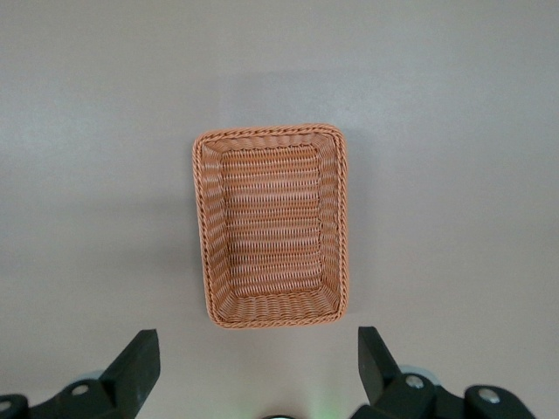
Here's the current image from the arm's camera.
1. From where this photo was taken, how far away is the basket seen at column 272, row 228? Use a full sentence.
The basket seen at column 272, row 228 is at a depth of 62 centimetres.
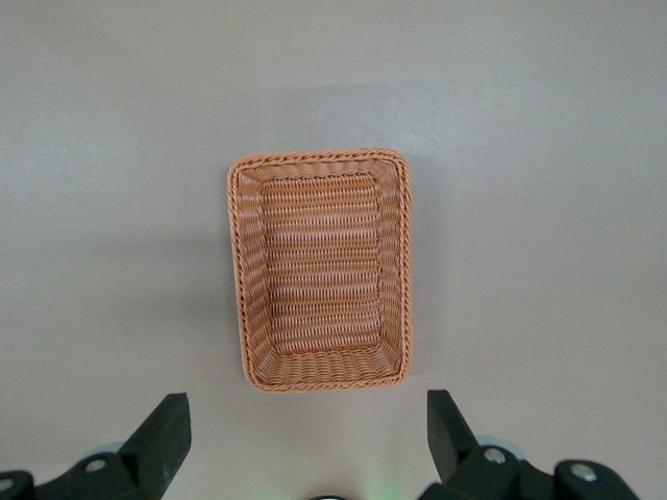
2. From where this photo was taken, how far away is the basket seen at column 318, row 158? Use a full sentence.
The basket seen at column 318, row 158 is at a depth of 54 centimetres.
